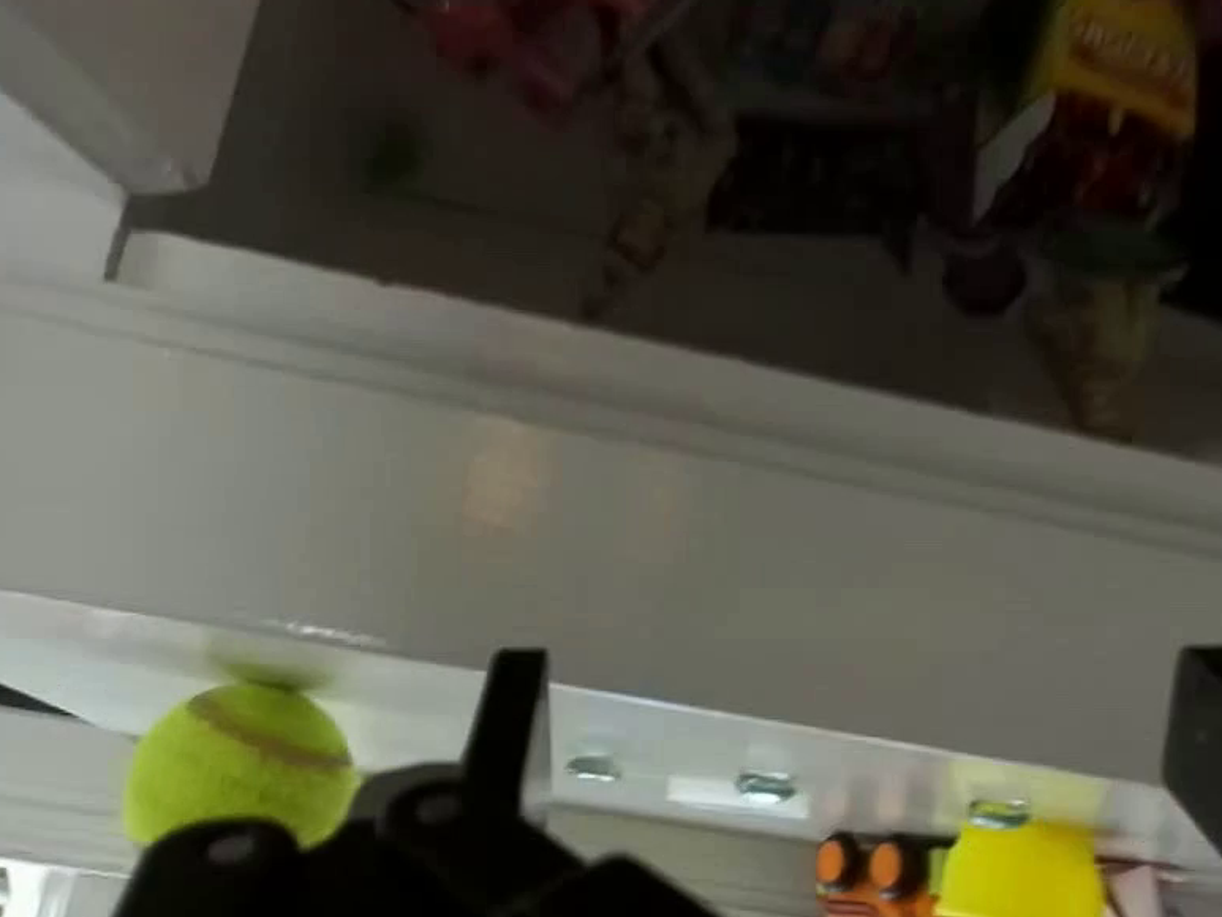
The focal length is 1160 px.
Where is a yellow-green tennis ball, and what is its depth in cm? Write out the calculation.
Pixel: (241, 756)
Edge pixels: (131, 765), (349, 763)
Span in the image = √((349 - 131)² + (765 - 763)²) = 218 px
Real span ≈ 5.9 cm
Depth = focal length × real span / span in the image = 1160 × 5.9 / 218 = 31.4 cm
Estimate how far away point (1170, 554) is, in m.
0.311
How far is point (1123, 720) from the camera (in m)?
0.295
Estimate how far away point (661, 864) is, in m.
0.684
